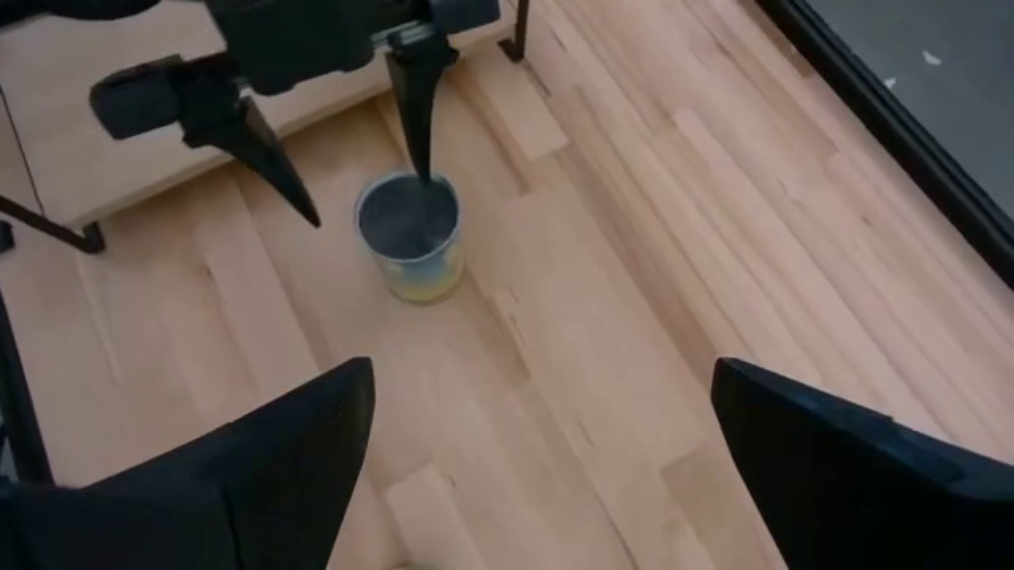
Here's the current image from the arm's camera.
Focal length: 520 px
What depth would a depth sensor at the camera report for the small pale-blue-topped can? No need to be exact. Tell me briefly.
Looks like 345 millimetres.
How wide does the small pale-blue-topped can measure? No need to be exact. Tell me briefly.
It measures about 61 millimetres.
